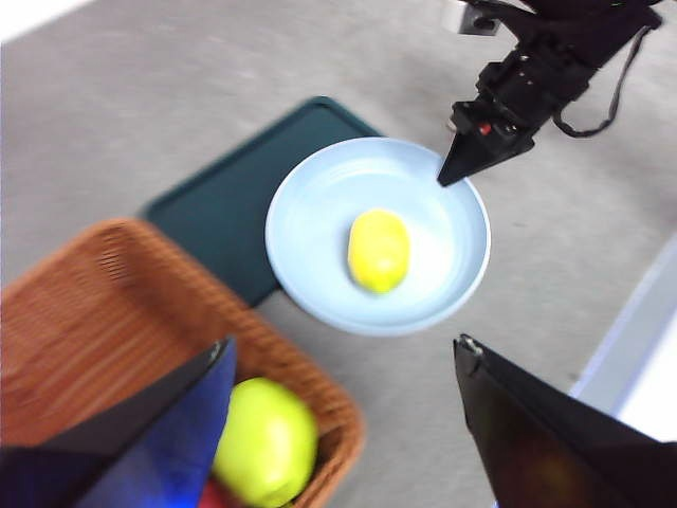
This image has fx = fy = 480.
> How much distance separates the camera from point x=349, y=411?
13.6 inches
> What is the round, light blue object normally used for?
Serving or holding food
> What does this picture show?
A robot's wrist or gripper camera looks down on a grey surface with a yellow object on a light blue plate, a dark green board, a brown basket holding a yellow-green object, and a black robotic arm at the top right.
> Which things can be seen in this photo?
A light blue plate, a yellow object, a dark green board, a brown basket, a yellow-green round object, something red, black gripper fingers and another black robotic gripper.
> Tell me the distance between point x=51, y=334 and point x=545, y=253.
18.4 inches
